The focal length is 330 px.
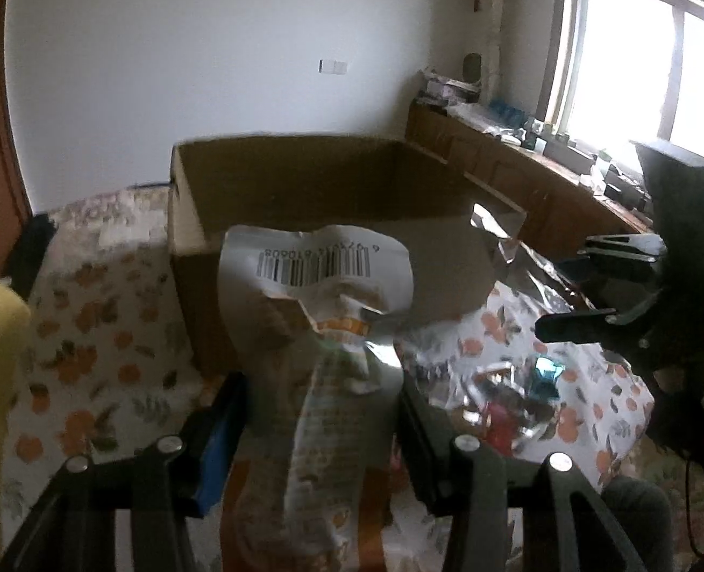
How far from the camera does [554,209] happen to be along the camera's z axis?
129.7 cm

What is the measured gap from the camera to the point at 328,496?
0.085m

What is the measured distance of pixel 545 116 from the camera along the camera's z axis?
1535 millimetres

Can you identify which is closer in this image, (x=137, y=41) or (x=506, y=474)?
(x=506, y=474)

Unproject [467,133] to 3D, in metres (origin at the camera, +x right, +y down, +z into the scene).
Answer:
(0.676, -0.871, 1.668)

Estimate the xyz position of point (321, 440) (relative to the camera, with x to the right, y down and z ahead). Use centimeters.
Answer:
(-0.8, 4.5, 9.0)

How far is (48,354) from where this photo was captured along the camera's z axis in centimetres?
20.8

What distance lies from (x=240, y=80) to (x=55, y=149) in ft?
3.832

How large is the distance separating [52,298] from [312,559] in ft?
1.261

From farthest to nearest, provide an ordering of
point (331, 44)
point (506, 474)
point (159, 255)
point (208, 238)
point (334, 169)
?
1. point (331, 44)
2. point (334, 169)
3. point (208, 238)
4. point (159, 255)
5. point (506, 474)

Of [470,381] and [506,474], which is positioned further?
[470,381]

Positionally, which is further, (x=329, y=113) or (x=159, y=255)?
(x=329, y=113)

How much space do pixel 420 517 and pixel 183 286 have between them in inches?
8.37

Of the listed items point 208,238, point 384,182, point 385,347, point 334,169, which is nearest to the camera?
point 385,347

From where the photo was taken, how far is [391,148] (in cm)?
44.2

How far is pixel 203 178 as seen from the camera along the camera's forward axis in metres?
0.350

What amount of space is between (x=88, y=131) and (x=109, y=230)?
1.148 m

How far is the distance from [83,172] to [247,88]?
42.77 inches

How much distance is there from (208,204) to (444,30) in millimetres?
2334

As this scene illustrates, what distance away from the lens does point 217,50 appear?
4.417ft

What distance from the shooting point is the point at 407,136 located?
216.7 centimetres

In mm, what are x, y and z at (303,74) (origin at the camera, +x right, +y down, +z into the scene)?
(-259, -1255, 1651)

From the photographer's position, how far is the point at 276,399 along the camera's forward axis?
9.3 centimetres
